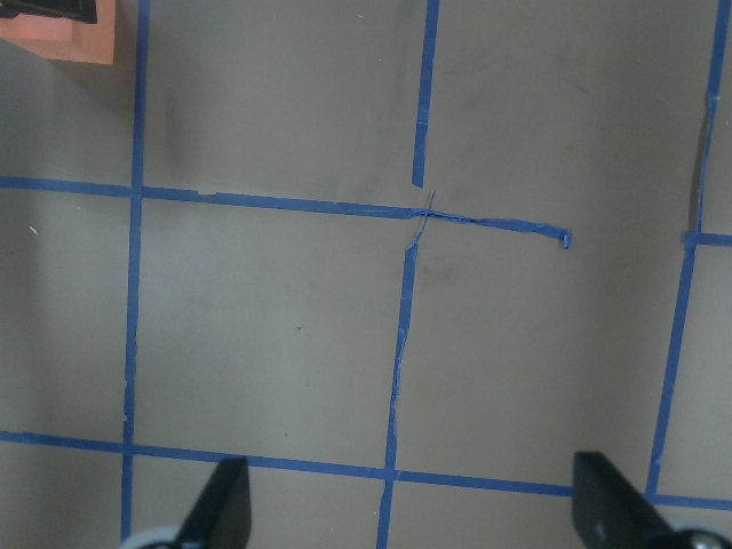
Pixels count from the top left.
As viewed from the wrist camera, by how much is the orange block above or below the gripper's line?
A. down by 209 mm
B. up by 209 mm
B
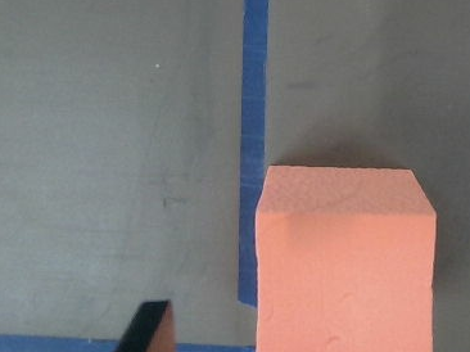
As viewed from the wrist camera, by how much is the orange block above or below the gripper's line? (in millimeters)
Up by 10 mm
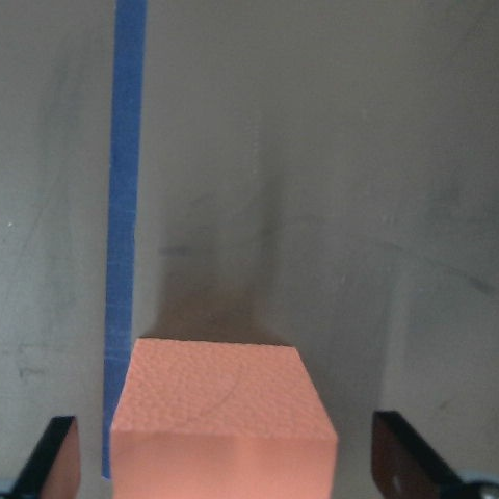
As viewed from the wrist camera, by how much is the orange block above or below the gripper's line? (in millimeters)
Up by 15 mm
